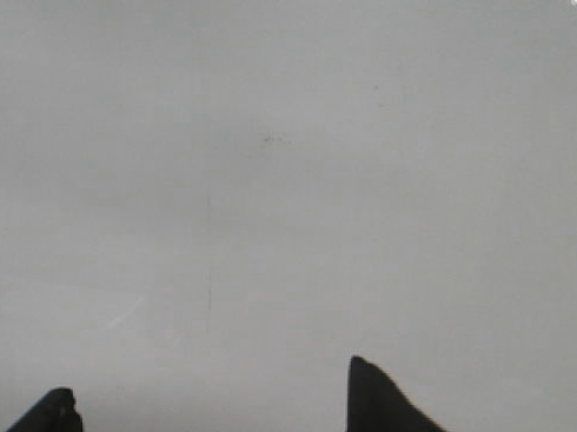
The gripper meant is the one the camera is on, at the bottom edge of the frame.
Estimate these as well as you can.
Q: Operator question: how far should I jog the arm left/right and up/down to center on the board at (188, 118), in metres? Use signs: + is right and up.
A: [-0.013, +0.040]
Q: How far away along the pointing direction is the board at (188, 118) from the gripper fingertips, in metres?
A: 0.194
